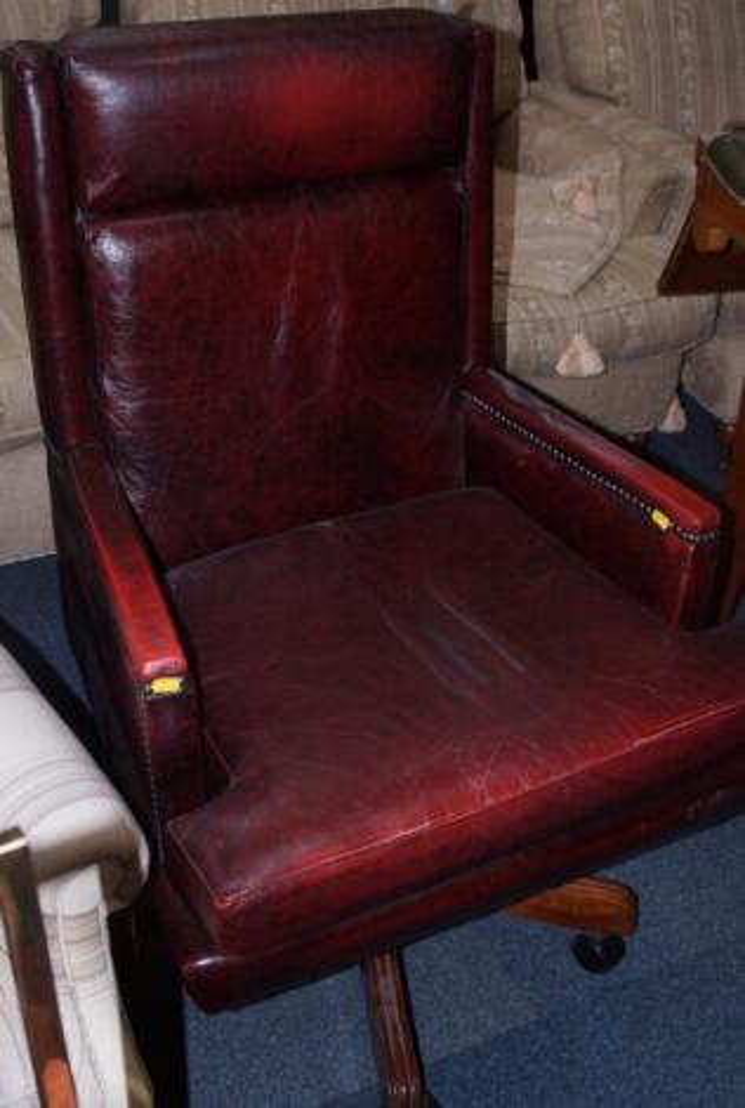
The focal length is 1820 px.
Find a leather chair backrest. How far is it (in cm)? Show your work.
Pixel: (272, 262)
Edge pixels: (234, 541), (305, 22)
Apparent size = sqrt((305 - 234)**2 + (541 - 22)**2) = 524 px
Physical size ~ 62.0 cm
Distance from the camera = focal length * physical size / apparent size = 1820 * 62.0 / 524 = 215.3 cm
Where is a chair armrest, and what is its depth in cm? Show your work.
Pixel: (126, 640)
Edge pixels: (74, 451), (159, 842)
Apparent size = sqrt((159 - 74)**2 + (842 - 451)**2) = 400 px
Physical size ~ 41.2 cm
Distance from the camera = focal length * physical size / apparent size = 1820 * 41.2 / 400 = 187.5 cm
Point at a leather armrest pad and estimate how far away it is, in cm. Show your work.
Pixel: (595, 498)
Edge pixels: (463, 392), (713, 590)
Apparent size = sqrt((713 - 463)**2 + (590 - 392)**2) = 319 px
Physical size ~ 37.4 cm
Distance from the camera = focal length * physical size / apparent size = 1820 * 37.4 / 319 = 213.4 cm
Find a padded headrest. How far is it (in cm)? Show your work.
Pixel: (262, 102)
Edge pixels: (69, 126), (465, 78)
Apparent size = sqrt((465 - 69)**2 + (126 - 78)**2) = 399 px
Physical size ~ 45.3 cm
Distance from the camera = focal length * physical size / apparent size = 1820 * 45.3 / 399 = 206.6 cm
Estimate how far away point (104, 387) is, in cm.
211.8
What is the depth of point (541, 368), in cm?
285.5
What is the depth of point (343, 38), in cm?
208.7
